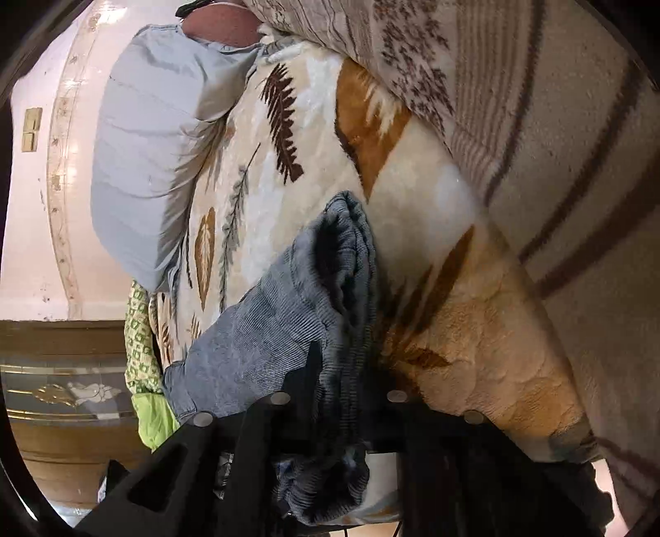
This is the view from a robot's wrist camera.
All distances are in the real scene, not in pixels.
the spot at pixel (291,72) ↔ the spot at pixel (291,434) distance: 33.1cm
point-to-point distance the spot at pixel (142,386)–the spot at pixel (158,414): 18.5cm
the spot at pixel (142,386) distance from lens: 71.8cm
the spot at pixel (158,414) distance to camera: 62.1cm
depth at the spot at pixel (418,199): 11.8cm
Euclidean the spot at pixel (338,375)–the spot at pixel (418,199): 9.2cm
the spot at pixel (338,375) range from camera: 10.4cm
